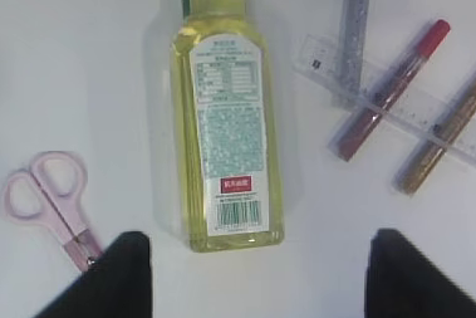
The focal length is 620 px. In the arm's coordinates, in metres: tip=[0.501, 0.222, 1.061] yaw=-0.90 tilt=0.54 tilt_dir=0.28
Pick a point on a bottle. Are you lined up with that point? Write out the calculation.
Bottle: pixel (230, 184)
Going straight down, the gripper lands at: (153, 215)
Offset right in the image ≈ 0.039 m
Offset up in the image ≈ 0.020 m
Image right, in the arm's axes = (cos(yaw), sin(yaw)) = (cos(-0.90), sin(-0.90)) = (0.622, -0.783)
Image up, in the arm's axes = (-sin(yaw), cos(yaw)) = (0.783, 0.622)
Move = offset right × image right + offset up × image up = 0.039 × (0.622, -0.783) + 0.020 × (0.783, 0.622) = (0.040, -0.018) m
Target = tip + move = (0.501, 0.222) + (0.040, -0.018) = (0.541, 0.204) m
Distance to move = √(0.040² + (-0.018)²) = 0.044 m
Lined up (within 0.02 m)? 0.044 ≥ 0.02, so no
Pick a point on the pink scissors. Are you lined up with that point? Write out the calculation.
Pink scissors: pixel (60, 215)
Going straight down, the gripper lands at: (153, 215)
Offset right in the image ≈ -0.058 m
Offset up in the image ≈ 0.000 m
Image right, in the arm's axes = (cos(yaw), sin(yaw)) = (cos(-0.90), sin(-0.90)) = (0.622, -0.783)
Image up, in the arm's axes = (-sin(yaw), cos(yaw)) = (0.783, 0.622)
Move = offset right × image right + offset up × image up = -0.058 × (0.622, -0.783) + 0.000 × (0.783, 0.622) = (-0.036, 0.045) m
Target = tip + move = (0.501, 0.222) + (-0.036, 0.045) = (0.465, 0.267) m
Distance to move = √((-0.036)² + 0.045²) = 0.058 m
Lined up (within 0.02 m)? 0.058 ≥ 0.02, so no
